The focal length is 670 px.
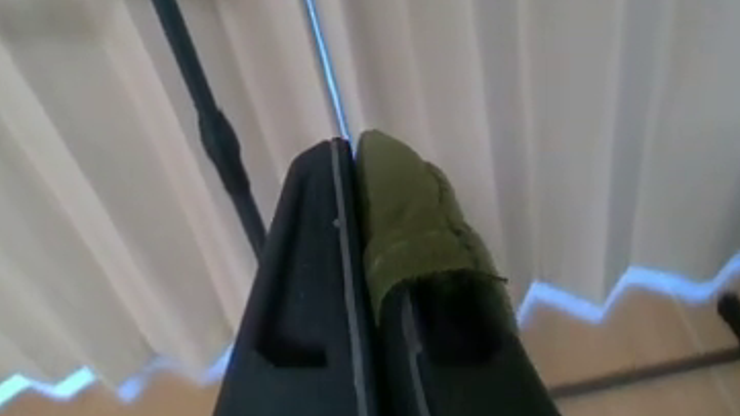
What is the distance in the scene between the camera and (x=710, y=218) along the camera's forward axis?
3.868 feet

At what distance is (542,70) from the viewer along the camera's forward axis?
96.3 centimetres

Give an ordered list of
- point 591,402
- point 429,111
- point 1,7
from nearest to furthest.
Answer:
point 1,7 → point 429,111 → point 591,402

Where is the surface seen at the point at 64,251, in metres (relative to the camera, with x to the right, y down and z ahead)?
(-0.529, 0.074, 1.115)

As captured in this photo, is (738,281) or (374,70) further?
(738,281)

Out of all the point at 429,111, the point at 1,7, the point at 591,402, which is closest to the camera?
the point at 1,7

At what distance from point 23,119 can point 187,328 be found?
1.732ft

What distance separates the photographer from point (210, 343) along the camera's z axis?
4.332 feet

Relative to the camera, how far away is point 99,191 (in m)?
0.96

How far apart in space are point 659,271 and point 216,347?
0.86 metres

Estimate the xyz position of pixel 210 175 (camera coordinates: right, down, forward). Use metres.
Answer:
(-0.234, -0.049, 0.956)

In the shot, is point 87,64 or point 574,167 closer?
point 87,64

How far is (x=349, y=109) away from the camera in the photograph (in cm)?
89.2

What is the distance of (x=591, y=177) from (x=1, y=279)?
3.254ft

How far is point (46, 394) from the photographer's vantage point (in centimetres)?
142.8

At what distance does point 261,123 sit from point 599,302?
0.73 m

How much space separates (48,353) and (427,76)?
95.3 cm

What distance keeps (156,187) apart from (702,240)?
0.93 m

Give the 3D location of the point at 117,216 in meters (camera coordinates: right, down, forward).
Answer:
(-0.393, 0.012, 1.009)

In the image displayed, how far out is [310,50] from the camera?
82.2 cm

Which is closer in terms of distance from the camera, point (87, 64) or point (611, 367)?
point (87, 64)

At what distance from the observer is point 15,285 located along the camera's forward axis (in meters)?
1.10

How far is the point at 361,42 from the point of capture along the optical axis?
0.84m
